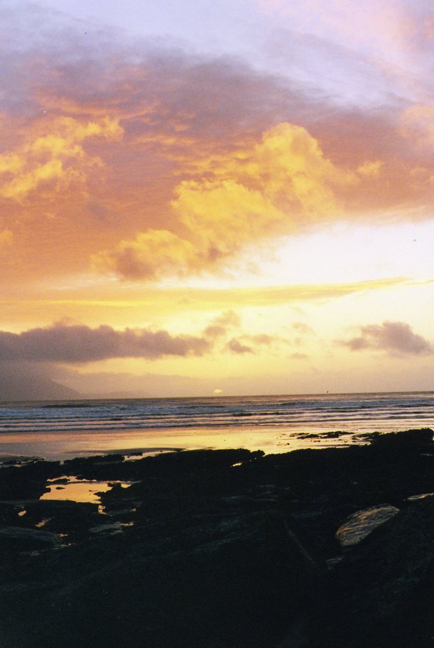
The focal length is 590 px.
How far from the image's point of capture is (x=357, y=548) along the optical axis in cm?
702

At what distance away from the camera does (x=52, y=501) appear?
13828 mm

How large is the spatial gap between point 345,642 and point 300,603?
0.74m

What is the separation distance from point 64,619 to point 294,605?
254 centimetres

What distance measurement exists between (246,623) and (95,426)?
44737 millimetres

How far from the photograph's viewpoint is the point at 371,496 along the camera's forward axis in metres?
13.8

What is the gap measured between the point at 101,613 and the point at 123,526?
5360 mm

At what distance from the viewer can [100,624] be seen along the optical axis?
6.44 m

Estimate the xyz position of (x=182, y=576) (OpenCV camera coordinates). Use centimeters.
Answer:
(-40, 290, 679)

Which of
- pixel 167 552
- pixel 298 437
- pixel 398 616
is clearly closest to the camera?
pixel 398 616

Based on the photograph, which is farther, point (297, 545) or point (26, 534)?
point (26, 534)

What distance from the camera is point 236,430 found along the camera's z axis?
40.5 meters

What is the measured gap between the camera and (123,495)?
1567cm

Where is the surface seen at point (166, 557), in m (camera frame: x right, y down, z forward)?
(-0.61, 2.79, 7.05)

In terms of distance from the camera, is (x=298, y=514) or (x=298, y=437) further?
(x=298, y=437)

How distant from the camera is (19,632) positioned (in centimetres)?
632

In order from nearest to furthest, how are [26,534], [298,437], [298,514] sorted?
[26,534]
[298,514]
[298,437]

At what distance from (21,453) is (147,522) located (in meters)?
22.1

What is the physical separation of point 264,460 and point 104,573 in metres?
14.7

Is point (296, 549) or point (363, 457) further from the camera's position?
point (363, 457)

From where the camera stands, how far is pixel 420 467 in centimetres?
1886

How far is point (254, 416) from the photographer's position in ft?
202

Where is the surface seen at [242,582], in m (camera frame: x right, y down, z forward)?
(0.29, 2.94, 6.71)
